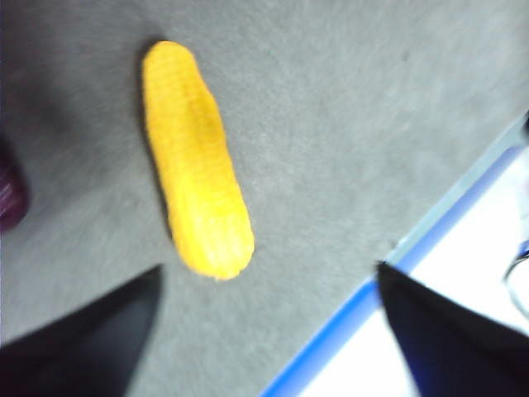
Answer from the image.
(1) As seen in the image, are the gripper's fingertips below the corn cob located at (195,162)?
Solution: yes
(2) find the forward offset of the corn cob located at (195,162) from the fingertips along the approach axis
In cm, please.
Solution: ~8.2cm
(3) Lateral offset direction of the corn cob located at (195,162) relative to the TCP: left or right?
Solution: left
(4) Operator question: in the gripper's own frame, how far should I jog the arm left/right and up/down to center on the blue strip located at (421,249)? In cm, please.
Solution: right 13.4cm and down 8.8cm
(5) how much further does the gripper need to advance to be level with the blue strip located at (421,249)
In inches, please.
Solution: ~7.3in
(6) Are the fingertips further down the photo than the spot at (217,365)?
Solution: no
